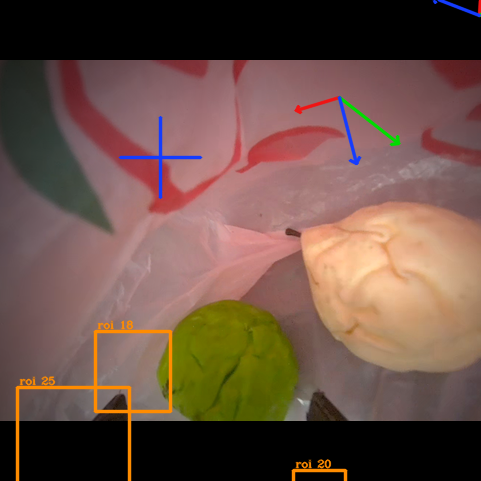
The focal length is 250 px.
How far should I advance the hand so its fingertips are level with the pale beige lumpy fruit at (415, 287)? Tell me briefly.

Looks like 1.6 centimeters.

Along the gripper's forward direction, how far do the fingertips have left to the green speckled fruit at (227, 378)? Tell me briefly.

Still 1.8 centimeters.

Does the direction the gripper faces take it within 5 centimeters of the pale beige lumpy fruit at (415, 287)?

no

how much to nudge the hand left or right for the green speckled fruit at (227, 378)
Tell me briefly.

Something like 0.7 centimeters to the right.

